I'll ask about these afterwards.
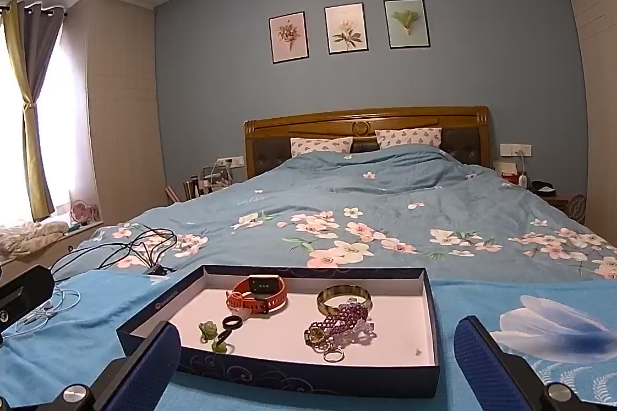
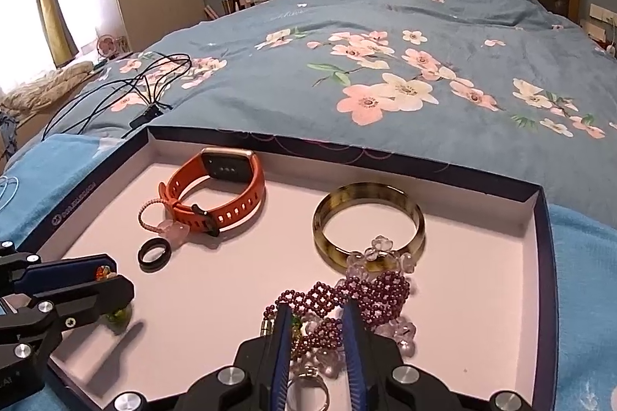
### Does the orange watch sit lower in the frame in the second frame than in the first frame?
no

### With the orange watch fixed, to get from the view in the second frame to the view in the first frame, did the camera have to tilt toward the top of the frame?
yes

